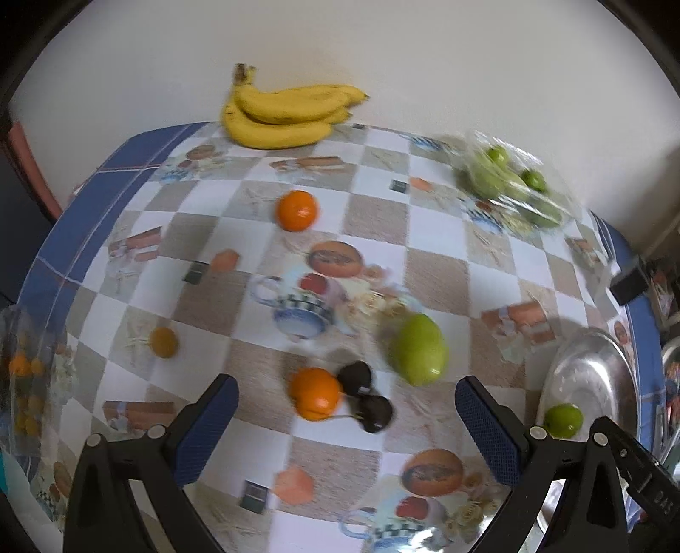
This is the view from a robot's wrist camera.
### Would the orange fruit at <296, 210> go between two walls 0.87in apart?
No

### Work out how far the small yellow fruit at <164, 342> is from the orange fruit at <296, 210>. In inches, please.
Around 6.4in

